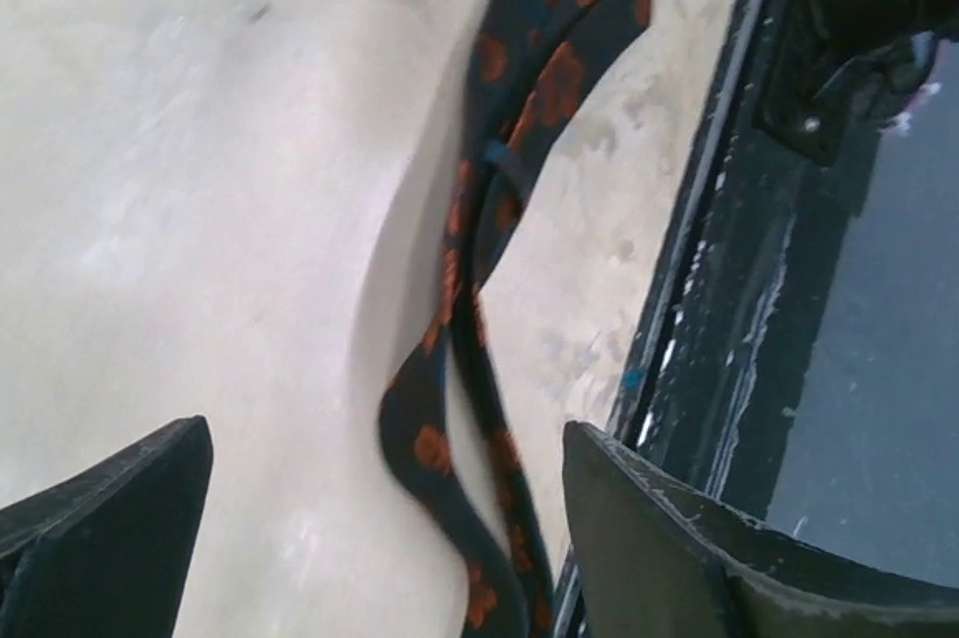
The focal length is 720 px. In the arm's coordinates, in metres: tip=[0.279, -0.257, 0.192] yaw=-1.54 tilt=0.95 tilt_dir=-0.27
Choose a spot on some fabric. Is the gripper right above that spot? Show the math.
Fabric: pixel (567, 5)
Where the gripper would land: (240, 386)
Offset right in the picture ~ 0.167 m
Offset up in the picture ~ 0.202 m
Picture right, in the arm's axes = (cos(yaw), sin(yaw)) = (cos(-1.54), sin(-1.54)) = (0.031, -1.000)
Picture up, in the arm's axes = (-sin(yaw), cos(yaw)) = (1.000, 0.031)
Move = offset right * picture right + offset up * picture up = 0.167 * (0.031, -1.000) + 0.202 * (1.000, 0.031) = (0.207, -0.161) m
Goal = tip + move = (0.279, -0.257) + (0.207, -0.161) = (0.486, -0.418) m
Distance to move = sqrt(0.207**2 + (-0.161)**2) = 0.262 m
Lined up (within 0.02 m)? 0.262 >= 0.02, so no
